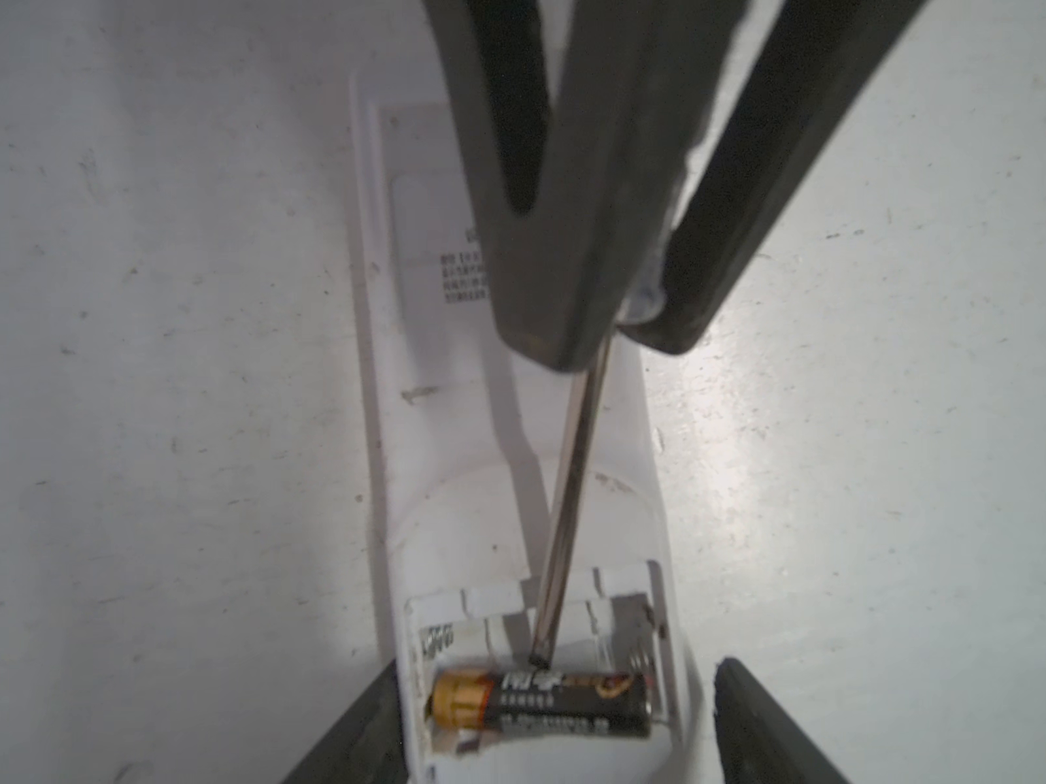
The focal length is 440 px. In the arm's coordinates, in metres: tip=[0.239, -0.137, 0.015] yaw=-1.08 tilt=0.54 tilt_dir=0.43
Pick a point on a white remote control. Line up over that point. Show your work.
White remote control: pixel (448, 420)
Going straight down, the gripper lands at: (557, 685)
Gap right in the picture ~ -0.022 m
Gap up in the picture ~ 0.052 m
Picture right, in the arm's axes = (cos(yaw), sin(yaw)) = (cos(-1.08), sin(-1.08)) = (0.471, -0.882)
Picture up, in the arm's axes = (-sin(yaw), cos(yaw)) = (0.882, 0.471)
Move = gap right * picture right + gap up * picture up = -0.022 * (0.471, -0.882) + 0.052 * (0.882, 0.471) = (0.036, 0.044) m
Goal = tip + move = (0.239, -0.137) + (0.036, 0.044) = (0.275, -0.093) m
Distance to move = sqrt(0.036**2 + 0.044**2) = 0.057 m
Lined up before the move (within 0.02 m)? 0.057 >= 0.02, so no
